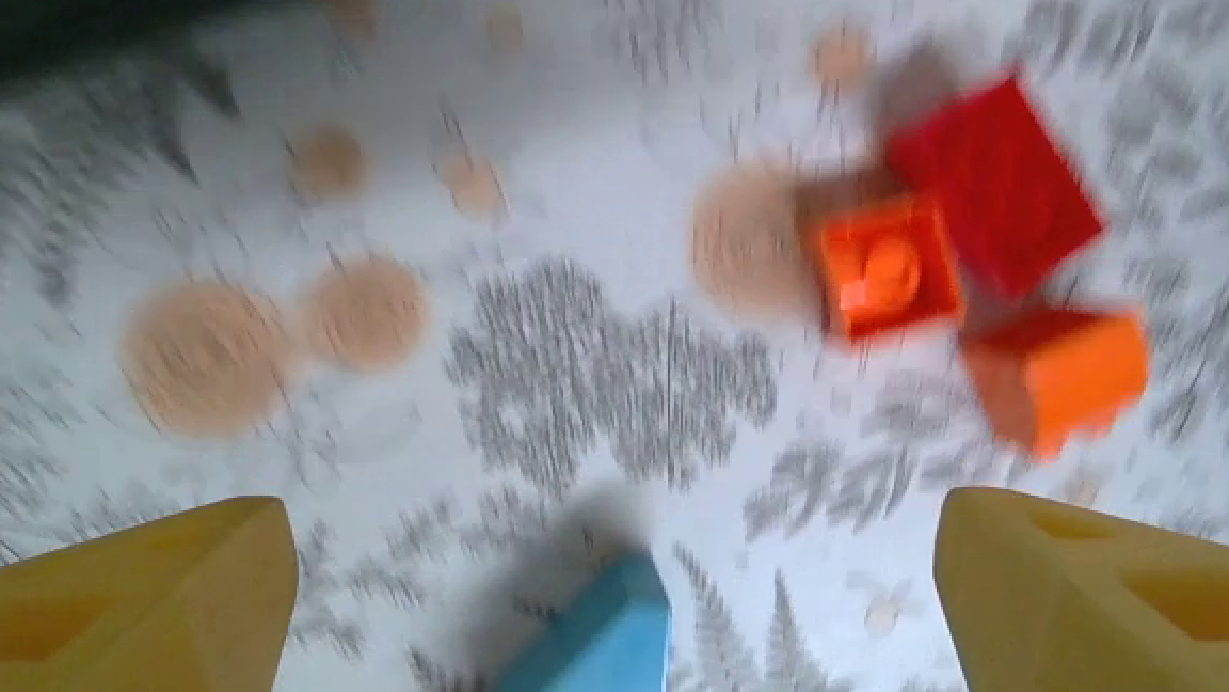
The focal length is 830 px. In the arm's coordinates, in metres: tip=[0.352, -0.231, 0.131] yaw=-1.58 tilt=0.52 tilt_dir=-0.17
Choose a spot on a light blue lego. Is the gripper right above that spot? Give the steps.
Light blue lego: pixel (594, 673)
Where the gripper would land: (567, 388)
Offset right in the image ≈ 0.004 m
Offset up in the image ≈ -0.059 m
Image right, in the arm's axes = (cos(yaw), sin(yaw)) = (cos(-1.58), sin(-1.58)) = (-0.009, -1.000)
Image up, in the arm's axes = (-sin(yaw), cos(yaw)) = (1.000, -0.009)
Move = offset right × image right + offset up × image up = 0.004 × (-0.009, -1.000) + (-0.059) × (1.000, -0.009) = (-0.059, -0.003) m
New position = tip + move = (0.352, -0.231) + (-0.059, -0.003) = (0.293, -0.234) m
Distance to move = √((-0.059)² + (-0.003)²) = 0.059 m
Lined up (within 0.02 m)? 0.059 ≥ 0.02, so no
